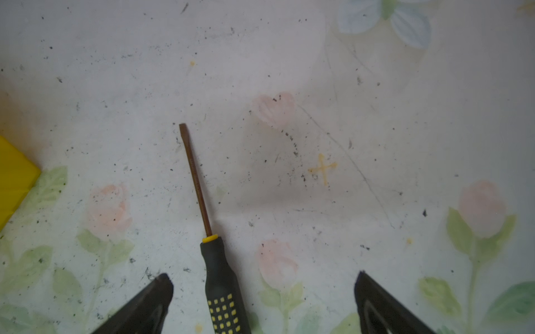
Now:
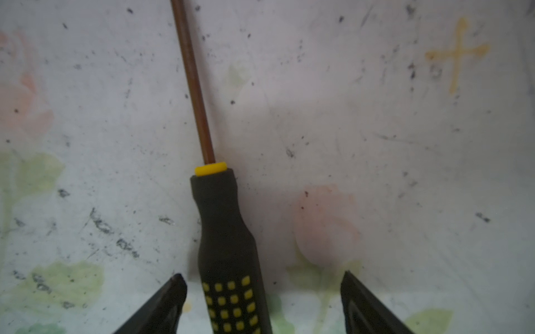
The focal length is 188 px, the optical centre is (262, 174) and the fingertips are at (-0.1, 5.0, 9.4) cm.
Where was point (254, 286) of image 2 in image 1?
[235, 300]
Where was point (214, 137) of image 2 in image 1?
[211, 220]
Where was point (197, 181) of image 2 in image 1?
[203, 245]
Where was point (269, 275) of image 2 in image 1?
[249, 299]
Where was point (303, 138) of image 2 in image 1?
[256, 215]
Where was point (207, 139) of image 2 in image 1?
[206, 221]
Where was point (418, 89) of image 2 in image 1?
[308, 185]
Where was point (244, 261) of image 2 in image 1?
[227, 284]
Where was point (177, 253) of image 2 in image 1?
[193, 290]
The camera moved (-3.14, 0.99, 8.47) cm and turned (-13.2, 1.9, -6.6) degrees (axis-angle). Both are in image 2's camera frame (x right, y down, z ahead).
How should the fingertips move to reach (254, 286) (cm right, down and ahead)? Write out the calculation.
Match in image 1: (235, 300)
Lens distortion: small, but non-square pixels can throw off triangulation
Estimated depth ≈ 8.1 cm
Right of the camera ≈ -0.3 cm
Down from the camera ≈ 4.6 cm
From the fingertips = (right, down, depth) − fingertips = (-0.3, 4.6, 8.1) − (-0.1, 5.0, 9.4) = (-0.2, -0.4, -1.3) cm
Would the fingertips close on that exact spot? maybe
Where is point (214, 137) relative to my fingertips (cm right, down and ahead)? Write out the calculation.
Match in image 1: (211, 220)
Lens distortion: small, but non-square pixels can throw off triangulation
Estimated depth ≈ 8.7 cm
Right of the camera = (x − centre x) × depth ÷ focal length = (214 − 262) × 8.7 ÷ 188 = -2.2 cm
Down from the camera = (y − centre y) × depth ÷ focal length = (137 − 174) × 8.7 ÷ 188 = -1.7 cm
From the fingertips = (right, down, depth) − fingertips = (-2.2, -1.7, 8.7) − (-0.1, 5.0, 9.4) = (-2.1, -6.7, -0.7) cm
Would the fingertips close on that exact spot? no
